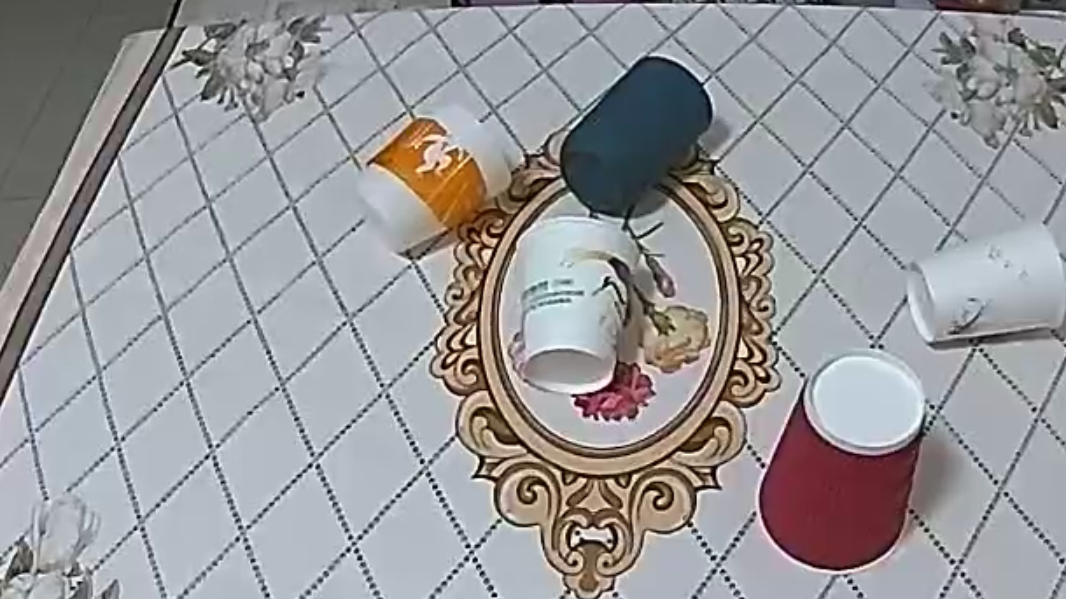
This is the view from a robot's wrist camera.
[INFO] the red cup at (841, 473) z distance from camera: 52 centimeters.
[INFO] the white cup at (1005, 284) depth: 63 centimeters.
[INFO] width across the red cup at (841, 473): 7 centimeters.
